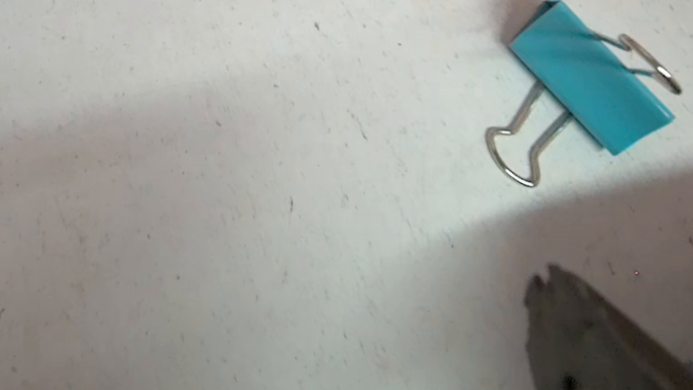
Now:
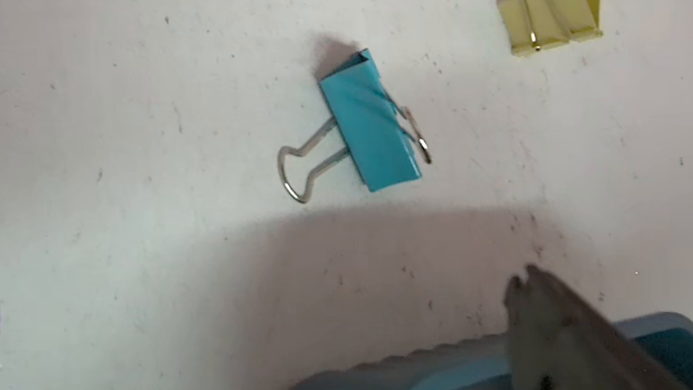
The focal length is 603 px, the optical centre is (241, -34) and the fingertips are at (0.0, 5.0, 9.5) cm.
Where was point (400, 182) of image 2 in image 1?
[649, 134]
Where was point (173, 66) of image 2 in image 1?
[337, 72]
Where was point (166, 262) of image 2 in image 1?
[391, 285]
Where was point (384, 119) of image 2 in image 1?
[603, 64]
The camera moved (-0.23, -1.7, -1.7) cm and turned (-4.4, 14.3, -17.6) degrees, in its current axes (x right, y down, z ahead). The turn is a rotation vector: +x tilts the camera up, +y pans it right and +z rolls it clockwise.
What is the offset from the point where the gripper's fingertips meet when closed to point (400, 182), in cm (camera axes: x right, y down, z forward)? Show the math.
Match in image 1: (649, 134)
Lens distortion: small, but non-square pixels can throw off triangulation
Depth by eye ≈ 25.6 cm
Right of the camera ≈ 6.7 cm
Down from the camera ≈ 8.6 cm
Offset = (right, down, depth) − fingertips = (6.7, 8.6, 25.6) − (0.0, 5.0, 9.5) = (6.7, 3.6, 16.1) cm
Between the fingers? no
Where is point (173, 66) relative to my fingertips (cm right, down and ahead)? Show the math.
Match in image 1: (337, 72)
Lens distortion: small
With the camera's turn undone = (337, 72) rotated by (4.4, -14.3, 17.6) degrees = (159, 26)
Shift in y = 26 − 66 = -40 px
Pixels from centre = 26 − (-34) = 60 px
Depth = (focal length × move down − pixels from centre × move ahead) / shift = (603 × (-1.7) − 60 × (-1.7)) / (-40) = (-1025.1 − (-102)) / (-40) = -923.1 / (-40) = 23.1 cm
Right of the camera ≈ -2.6 cm
Down from the camera ≈ 3.6 cm
Offset = (right, down, depth) − fingertips = (-2.6, 3.6, 23.1) − (0.0, 5.0, 9.5) = (-2.6, -1.4, 13.6) cm
Between the fingers? no
